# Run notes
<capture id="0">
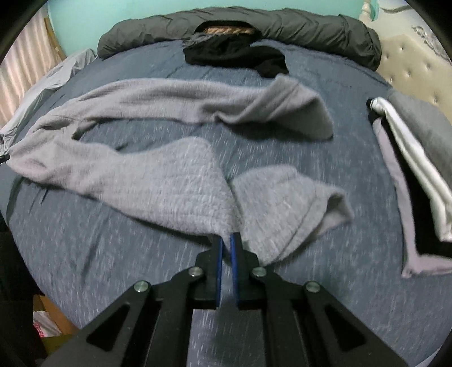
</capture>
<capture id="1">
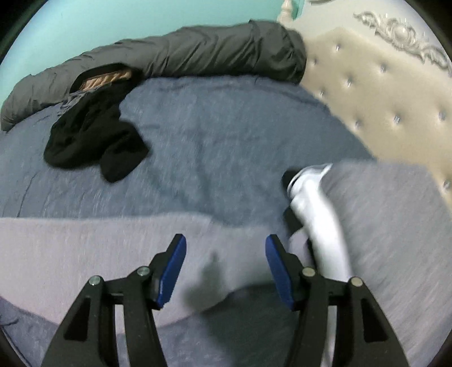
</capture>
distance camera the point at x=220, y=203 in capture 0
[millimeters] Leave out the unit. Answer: 152
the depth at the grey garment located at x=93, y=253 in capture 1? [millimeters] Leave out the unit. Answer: 166
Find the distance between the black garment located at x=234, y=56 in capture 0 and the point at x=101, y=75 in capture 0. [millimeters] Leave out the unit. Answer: 672
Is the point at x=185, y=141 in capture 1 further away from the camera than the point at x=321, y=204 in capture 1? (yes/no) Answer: Yes
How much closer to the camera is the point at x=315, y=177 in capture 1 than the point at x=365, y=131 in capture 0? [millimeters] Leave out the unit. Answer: 67
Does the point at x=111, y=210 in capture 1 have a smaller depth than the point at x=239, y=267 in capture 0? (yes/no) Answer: No
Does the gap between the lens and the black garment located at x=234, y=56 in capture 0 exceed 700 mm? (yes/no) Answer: No
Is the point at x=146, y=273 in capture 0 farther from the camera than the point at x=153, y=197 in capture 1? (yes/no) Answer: No
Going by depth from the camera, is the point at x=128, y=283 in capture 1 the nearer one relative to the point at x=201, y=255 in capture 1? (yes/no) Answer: Yes
